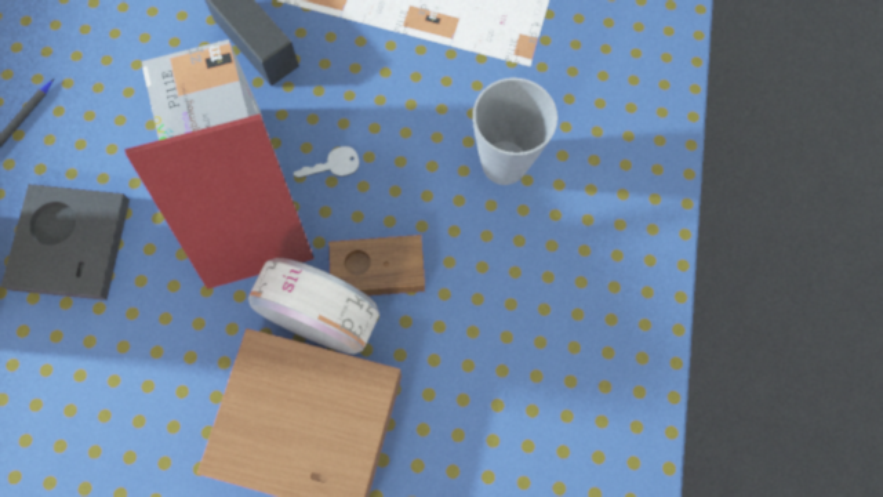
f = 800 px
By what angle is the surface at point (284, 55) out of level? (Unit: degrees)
89
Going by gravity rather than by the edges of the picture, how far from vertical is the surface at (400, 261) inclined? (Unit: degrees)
90
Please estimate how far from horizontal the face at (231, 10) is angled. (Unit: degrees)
1
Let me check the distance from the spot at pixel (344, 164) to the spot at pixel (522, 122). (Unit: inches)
5.5
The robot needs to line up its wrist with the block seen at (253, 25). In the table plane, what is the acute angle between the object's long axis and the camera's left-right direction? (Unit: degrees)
50
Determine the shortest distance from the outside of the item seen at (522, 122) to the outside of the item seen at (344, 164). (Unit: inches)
3.7
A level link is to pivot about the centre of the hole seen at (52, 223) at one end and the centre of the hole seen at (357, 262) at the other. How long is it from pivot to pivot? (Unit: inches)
9.0
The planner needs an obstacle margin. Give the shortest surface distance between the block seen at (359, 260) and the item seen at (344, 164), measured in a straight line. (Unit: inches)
2.3
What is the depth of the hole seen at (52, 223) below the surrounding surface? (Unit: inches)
0.3
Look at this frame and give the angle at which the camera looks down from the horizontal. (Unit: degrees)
73
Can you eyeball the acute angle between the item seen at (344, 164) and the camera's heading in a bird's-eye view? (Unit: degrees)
71
